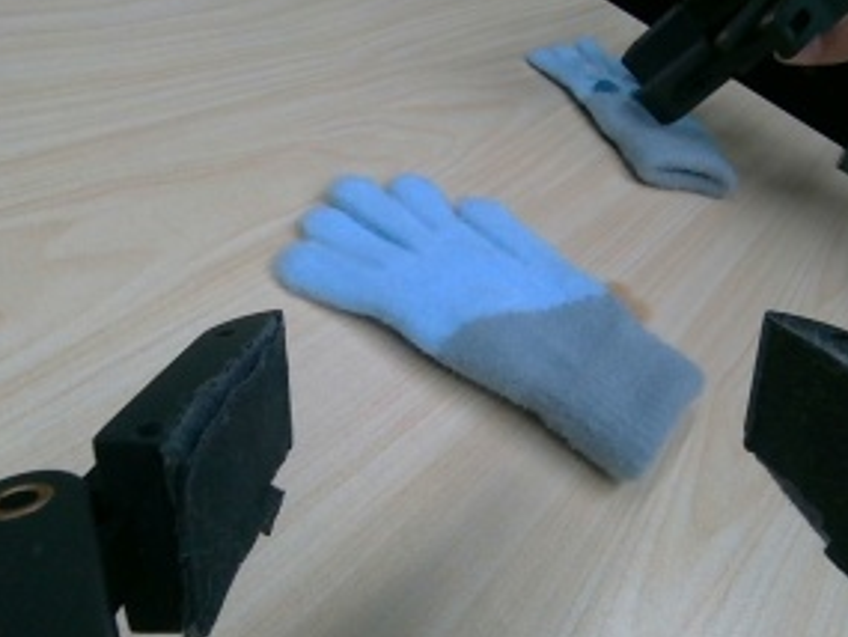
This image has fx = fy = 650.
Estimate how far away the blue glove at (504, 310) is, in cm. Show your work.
Actual span ≈ 12.9 cm
Endpoints: (325, 206), (680, 413)
Span in pixels = √((680 − 325)² + (413 − 206)²) = 411 px
Depth = focal length × actual span ÷ span in pixels = 650 × 12.9 ÷ 411 = 20.4 cm
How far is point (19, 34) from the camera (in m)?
0.232
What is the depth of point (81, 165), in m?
0.199
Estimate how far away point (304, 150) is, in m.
0.240
